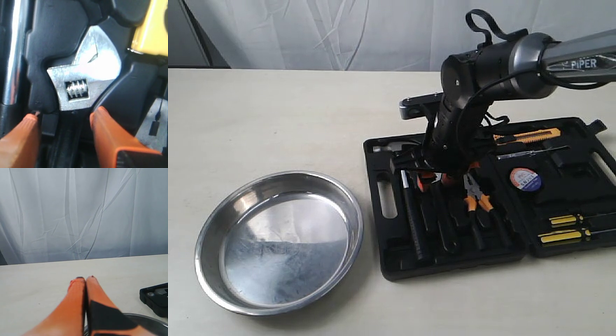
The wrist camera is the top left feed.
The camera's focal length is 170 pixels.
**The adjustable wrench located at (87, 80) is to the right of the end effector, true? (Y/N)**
Y

